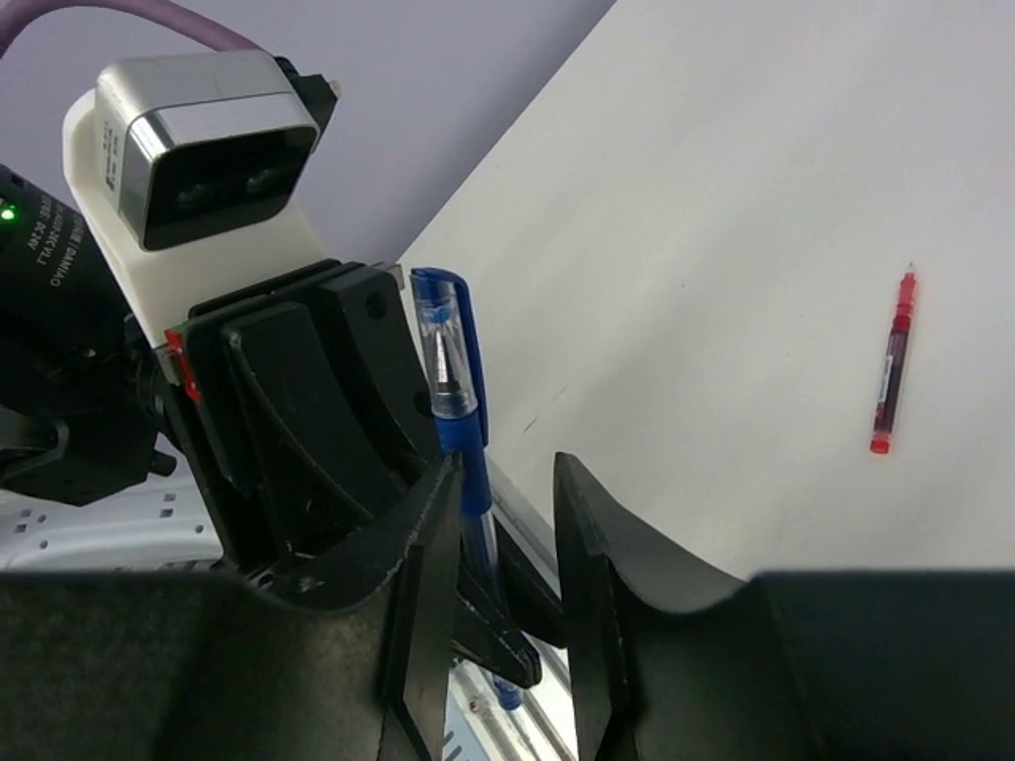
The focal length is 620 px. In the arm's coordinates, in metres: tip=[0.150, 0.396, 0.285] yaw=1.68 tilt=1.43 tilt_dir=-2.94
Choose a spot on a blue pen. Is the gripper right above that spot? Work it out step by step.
Blue pen: pixel (449, 340)
Where the gripper would land: (774, 627)
Offset right in the image ≈ 0.007 m (measured in the arm's xy plane; from this camera angle, the point appears left of the landing spot)
Offset up in the image ≈ 0.017 m
Image right, in the arm's axes = (cos(yaw), sin(yaw)) = (cos(1.68), sin(1.68)) = (-0.109, 0.994)
Image up, in the arm's axes = (-sin(yaw), cos(yaw)) = (-0.994, -0.109)
Move = offset right × image right + offset up × image up = 0.007 × (-0.109, 0.994) + 0.017 × (-0.994, -0.109) = (-0.018, 0.005) m
Target = tip + move = (0.150, 0.396) + (-0.018, 0.005) = (0.132, 0.401) m
Length of the move = √((-0.018)² + 0.005²) = 0.019 m
Lined up (within 0.02 m)? 0.019 < 0.02, so yes
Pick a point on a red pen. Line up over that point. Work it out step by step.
Red pen: pixel (885, 408)
Where the gripper would land: (774, 627)
Offset right in the image ≈ 0.088 m
Offset up in the image ≈ 0.110 m
Image right, in the arm's axes = (cos(yaw), sin(yaw)) = (cos(1.68), sin(1.68)) = (-0.109, 0.994)
Image up, in the arm's axes = (-sin(yaw), cos(yaw)) = (-0.994, -0.109)
Move = offset right × image right + offset up × image up = 0.088 × (-0.109, 0.994) + 0.110 × (-0.994, -0.109) = (-0.119, 0.075) m
Target = tip + move = (0.150, 0.396) + (-0.119, 0.075) = (0.031, 0.471) m
Length of the move = √((-0.119)² + 0.075²) = 0.141 m
Lined up before the move (within 0.02 m)? 0.141 ≥ 0.02, so no
